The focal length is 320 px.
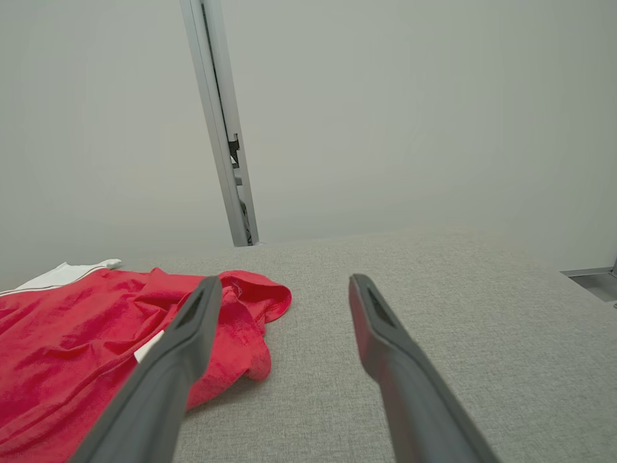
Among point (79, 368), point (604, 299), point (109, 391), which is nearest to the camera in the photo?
point (109, 391)

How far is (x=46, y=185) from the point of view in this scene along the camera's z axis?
26.70 inches

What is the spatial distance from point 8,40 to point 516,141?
105.7 centimetres

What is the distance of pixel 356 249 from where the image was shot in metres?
0.45

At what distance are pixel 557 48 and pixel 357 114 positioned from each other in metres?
0.40

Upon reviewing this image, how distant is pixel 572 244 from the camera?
0.85 metres

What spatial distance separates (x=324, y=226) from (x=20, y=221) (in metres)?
0.74

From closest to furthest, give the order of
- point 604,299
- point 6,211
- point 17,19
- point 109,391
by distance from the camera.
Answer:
point 109,391 → point 17,19 → point 6,211 → point 604,299

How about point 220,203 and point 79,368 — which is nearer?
point 79,368

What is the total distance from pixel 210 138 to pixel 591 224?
94.5 cm

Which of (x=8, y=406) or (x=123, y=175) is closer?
(x=8, y=406)

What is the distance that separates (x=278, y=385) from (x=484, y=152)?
717 mm

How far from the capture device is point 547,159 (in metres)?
0.76

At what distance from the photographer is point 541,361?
25.0 cm

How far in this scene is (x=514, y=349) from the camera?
262mm

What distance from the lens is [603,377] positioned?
0.776ft

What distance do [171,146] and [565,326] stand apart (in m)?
0.71

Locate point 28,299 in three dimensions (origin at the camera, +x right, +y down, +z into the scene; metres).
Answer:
(-0.327, 0.079, 0.333)

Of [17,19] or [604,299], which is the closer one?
[17,19]

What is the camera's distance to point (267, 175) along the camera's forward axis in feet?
2.40

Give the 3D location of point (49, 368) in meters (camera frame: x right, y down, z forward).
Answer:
(-0.212, 0.112, 0.231)

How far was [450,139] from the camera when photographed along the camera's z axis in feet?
2.40

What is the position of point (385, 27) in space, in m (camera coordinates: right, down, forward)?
(0.142, -0.384, 0.639)
